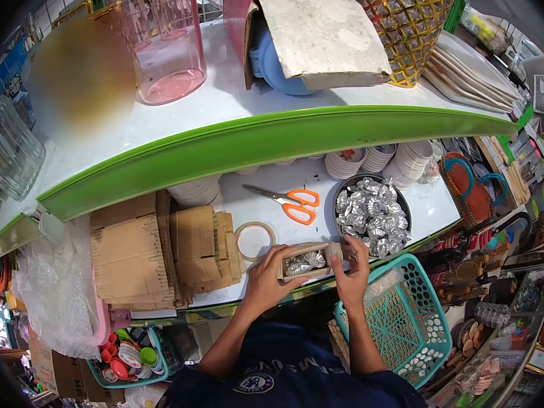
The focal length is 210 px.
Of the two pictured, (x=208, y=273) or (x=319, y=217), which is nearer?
(x=208, y=273)

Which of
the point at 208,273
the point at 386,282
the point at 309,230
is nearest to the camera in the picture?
the point at 208,273

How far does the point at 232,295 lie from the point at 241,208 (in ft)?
0.65

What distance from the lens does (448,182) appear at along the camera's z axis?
612 mm

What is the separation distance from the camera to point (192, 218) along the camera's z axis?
1.193ft

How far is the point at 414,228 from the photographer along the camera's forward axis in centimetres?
47.0

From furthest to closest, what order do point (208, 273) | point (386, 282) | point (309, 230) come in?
1. point (386, 282)
2. point (309, 230)
3. point (208, 273)

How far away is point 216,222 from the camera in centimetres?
38.5

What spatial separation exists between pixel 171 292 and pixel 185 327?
88.5 cm

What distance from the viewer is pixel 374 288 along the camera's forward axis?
0.55 m

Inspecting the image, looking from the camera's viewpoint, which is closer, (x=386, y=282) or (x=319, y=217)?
(x=319, y=217)

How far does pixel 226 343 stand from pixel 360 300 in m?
0.27

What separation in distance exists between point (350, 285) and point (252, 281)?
0.18m

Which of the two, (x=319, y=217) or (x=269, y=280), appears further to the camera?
(x=319, y=217)

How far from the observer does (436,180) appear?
1.666 ft

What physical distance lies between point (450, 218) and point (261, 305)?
62.7 cm

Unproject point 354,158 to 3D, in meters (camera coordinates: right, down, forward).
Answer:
(0.194, -0.108, 0.457)

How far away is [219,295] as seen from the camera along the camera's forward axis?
0.40 metres

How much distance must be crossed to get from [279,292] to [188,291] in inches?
7.08

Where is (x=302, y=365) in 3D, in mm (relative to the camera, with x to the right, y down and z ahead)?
(54, 304, 302)

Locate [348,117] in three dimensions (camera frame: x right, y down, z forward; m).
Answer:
(0.055, -0.062, 0.134)

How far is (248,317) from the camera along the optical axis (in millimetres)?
346

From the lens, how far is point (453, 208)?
50.0cm
